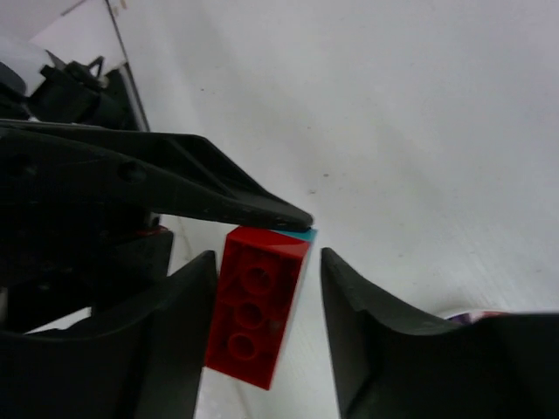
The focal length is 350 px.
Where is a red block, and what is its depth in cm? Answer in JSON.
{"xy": [263, 259], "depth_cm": 13.8}
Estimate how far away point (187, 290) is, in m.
0.101
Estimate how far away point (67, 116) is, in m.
0.446
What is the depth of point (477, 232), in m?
0.359
